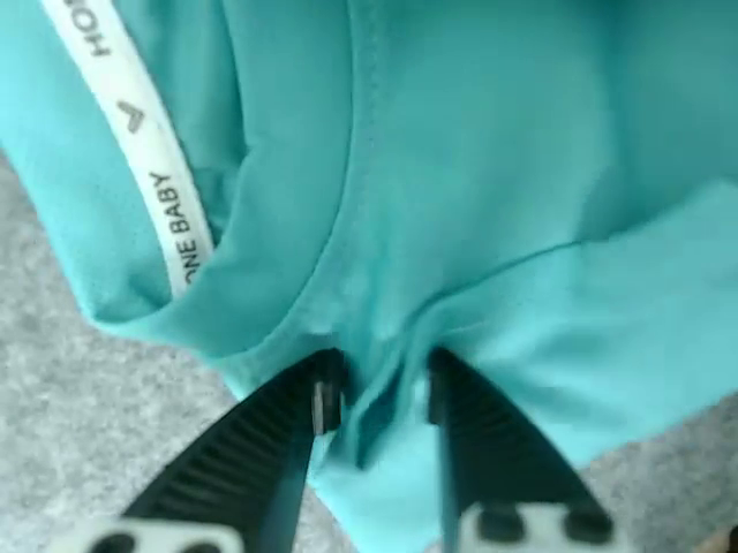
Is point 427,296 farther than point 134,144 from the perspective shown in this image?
Yes

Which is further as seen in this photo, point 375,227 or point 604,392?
point 604,392

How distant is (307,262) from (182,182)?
0.028 metres

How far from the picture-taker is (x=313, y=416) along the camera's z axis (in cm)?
11.3

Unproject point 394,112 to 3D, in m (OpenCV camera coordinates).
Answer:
(0.005, -0.031, 0.098)

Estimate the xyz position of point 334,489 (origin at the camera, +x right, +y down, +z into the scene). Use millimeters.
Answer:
(-8, 52, 129)

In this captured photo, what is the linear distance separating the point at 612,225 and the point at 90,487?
0.140m

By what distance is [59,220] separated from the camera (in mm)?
96

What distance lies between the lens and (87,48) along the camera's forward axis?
0.275ft

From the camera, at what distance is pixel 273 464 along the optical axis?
0.092 m

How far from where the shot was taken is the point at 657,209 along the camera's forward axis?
0.357 feet

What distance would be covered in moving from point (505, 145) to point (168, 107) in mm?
62

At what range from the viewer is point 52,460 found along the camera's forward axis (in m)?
0.127

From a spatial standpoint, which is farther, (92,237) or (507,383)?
(507,383)

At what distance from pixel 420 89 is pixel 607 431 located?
0.094 metres

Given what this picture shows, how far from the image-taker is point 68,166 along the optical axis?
3.61 inches

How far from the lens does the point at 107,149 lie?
0.091 meters

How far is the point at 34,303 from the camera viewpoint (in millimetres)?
108

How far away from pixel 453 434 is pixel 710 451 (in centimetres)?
9.6

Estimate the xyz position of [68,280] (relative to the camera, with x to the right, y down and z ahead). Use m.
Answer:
(-0.059, 0.000, 0.103)

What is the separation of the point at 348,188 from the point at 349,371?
4.3 cm
